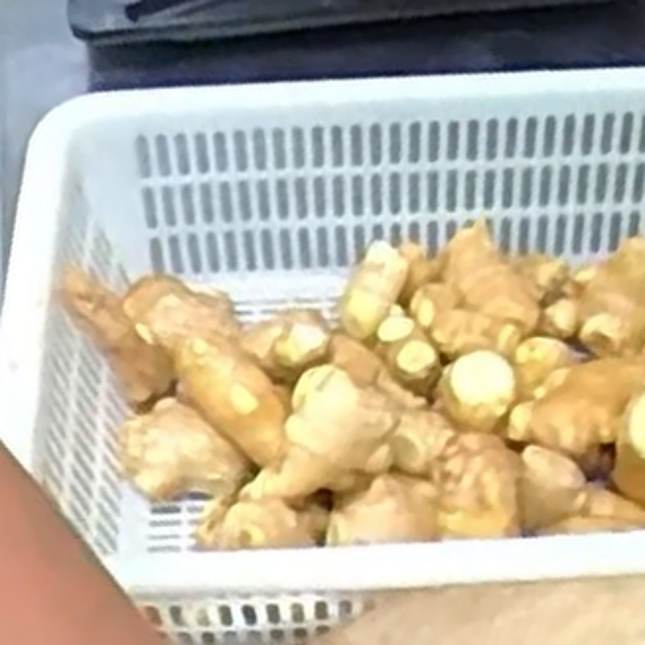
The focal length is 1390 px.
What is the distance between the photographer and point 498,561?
0.515 m

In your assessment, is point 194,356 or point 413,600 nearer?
point 413,600

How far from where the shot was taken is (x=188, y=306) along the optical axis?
719 mm

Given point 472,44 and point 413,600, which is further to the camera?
point 472,44

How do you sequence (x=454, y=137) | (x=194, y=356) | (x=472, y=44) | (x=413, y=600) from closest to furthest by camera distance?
(x=413, y=600) → (x=194, y=356) → (x=454, y=137) → (x=472, y=44)

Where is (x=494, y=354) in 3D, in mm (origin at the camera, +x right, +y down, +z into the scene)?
(80, 15, 651)

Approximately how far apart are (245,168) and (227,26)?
0.201 m

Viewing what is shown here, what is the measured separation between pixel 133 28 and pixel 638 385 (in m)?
0.469

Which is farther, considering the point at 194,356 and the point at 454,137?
the point at 454,137

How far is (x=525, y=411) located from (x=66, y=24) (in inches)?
19.42

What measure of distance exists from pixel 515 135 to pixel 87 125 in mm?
219

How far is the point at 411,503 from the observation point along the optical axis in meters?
0.617

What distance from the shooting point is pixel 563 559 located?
516 millimetres

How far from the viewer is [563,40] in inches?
35.35

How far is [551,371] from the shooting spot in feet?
2.138

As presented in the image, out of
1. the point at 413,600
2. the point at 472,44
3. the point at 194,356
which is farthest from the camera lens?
the point at 472,44

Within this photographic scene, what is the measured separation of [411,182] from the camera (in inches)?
28.99

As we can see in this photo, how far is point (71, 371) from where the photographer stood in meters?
0.655

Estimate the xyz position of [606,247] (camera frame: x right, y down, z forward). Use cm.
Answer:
(15.1, -3.9, 74.3)

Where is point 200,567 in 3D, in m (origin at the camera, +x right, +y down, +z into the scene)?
(-0.047, 0.094, 0.531)

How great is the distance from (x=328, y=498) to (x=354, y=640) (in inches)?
5.23

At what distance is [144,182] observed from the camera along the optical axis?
29.36 inches

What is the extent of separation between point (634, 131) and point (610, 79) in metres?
0.033
